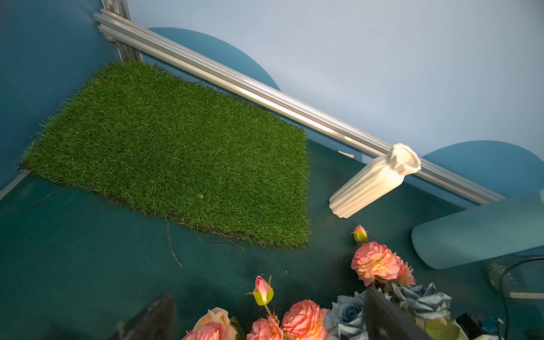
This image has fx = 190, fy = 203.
- How far is point <456, 164> from point <479, 307>? Measure in mm.
- around 306 millimeters
- Depth of point <326, 80> from the viewer? Measure in mm.
- around 410 millimeters
- quick q: point <179, 68> under 300 millimeters from the cam? (yes/no)
- no
- What's the depth of point <479, 307> in this frame? Measure in mm.
- around 418 millimeters
- how far between point <308, 148> and point <401, 118>
Measure in mm.
- around 213 millimeters
